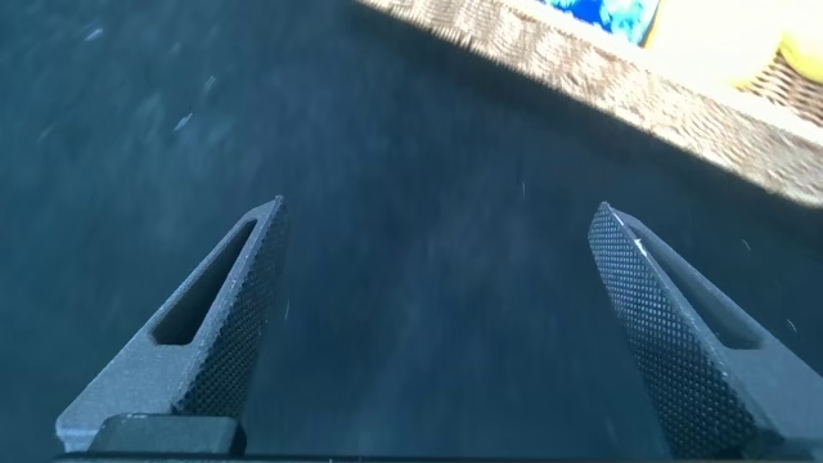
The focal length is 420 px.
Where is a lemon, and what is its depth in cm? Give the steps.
Position in the image: (715, 37)
Edge pixels: (646, 43), (779, 43)
Apparent size = 779 - 646 = 133 px
Physical size: about 7.9 cm
Distance from the camera = focal length * physical size / apparent size = 420 * 7.9 / 133 = 24.9 cm
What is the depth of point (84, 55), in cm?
31.2
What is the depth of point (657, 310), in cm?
9.6
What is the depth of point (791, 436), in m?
0.064
